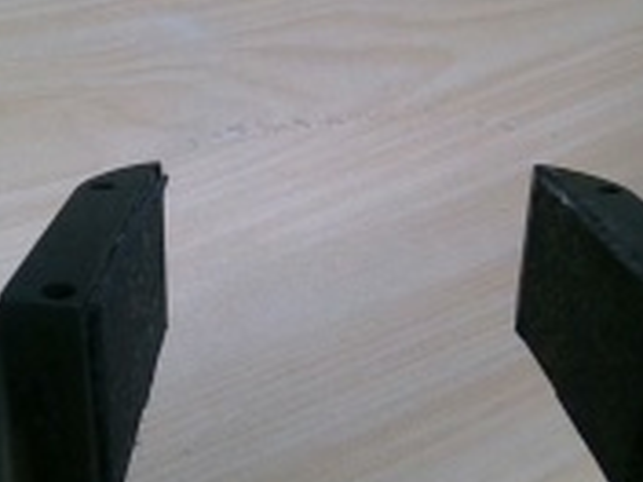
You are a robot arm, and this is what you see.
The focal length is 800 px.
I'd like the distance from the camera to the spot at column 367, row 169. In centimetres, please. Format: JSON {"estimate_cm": 24.0}
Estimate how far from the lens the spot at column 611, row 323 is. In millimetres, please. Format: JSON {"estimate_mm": 91}
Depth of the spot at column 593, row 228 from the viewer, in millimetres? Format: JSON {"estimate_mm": 95}
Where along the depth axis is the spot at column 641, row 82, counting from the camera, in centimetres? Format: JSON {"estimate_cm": 29.1}
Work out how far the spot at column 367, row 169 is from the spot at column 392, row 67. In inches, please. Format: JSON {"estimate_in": 1.8}
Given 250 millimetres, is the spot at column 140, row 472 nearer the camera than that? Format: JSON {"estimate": true}
